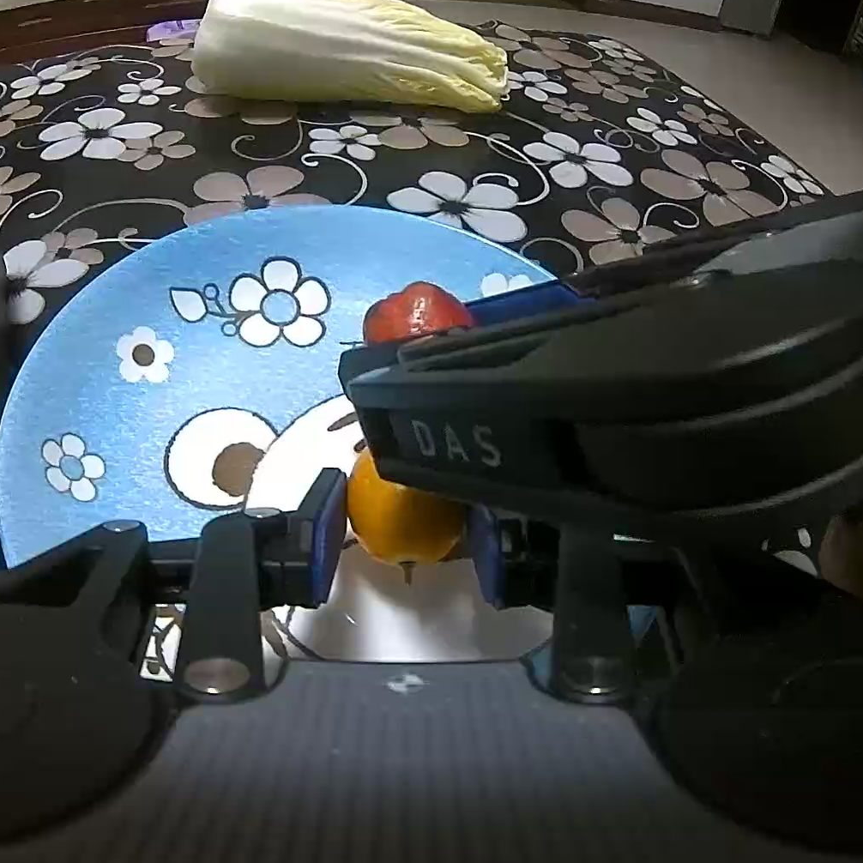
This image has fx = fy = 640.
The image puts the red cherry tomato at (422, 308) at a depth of 176 mm.
